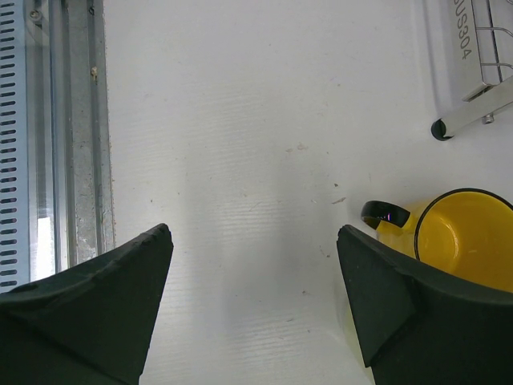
**Which side edge of the image is the dish rack seen at x=482, y=40 close to, left or right?**
right

**Suppose you trimmed away the left half of the picture. Would most of the yellow mug seen at x=458, y=233 remain?**
yes

**Coming at the yellow mug seen at x=458, y=233 from the side nearest the gripper: is that from the right or left in the image?**
left

